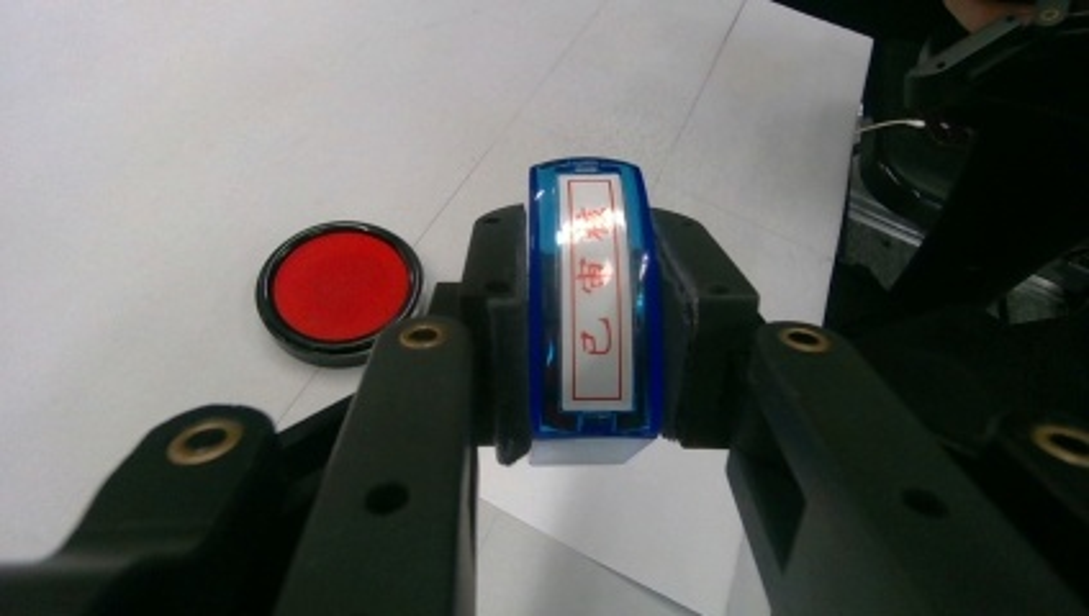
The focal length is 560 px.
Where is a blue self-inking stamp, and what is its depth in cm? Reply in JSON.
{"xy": [594, 314], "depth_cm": 9.7}
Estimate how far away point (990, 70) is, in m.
0.221
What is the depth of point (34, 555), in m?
0.179
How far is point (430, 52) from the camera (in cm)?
34.9
